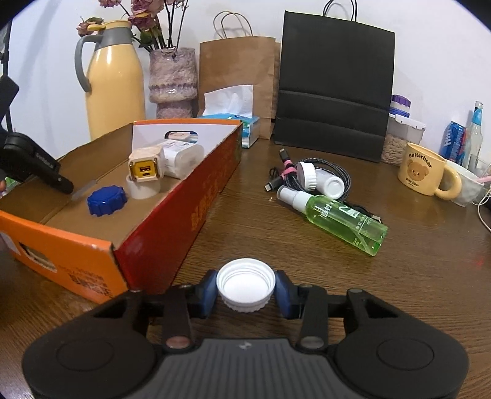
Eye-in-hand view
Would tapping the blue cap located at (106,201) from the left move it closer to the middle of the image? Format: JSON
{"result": "yes"}
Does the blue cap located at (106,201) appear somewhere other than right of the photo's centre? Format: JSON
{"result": "yes"}
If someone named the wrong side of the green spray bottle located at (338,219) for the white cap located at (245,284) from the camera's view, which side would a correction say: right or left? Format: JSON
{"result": "left"}
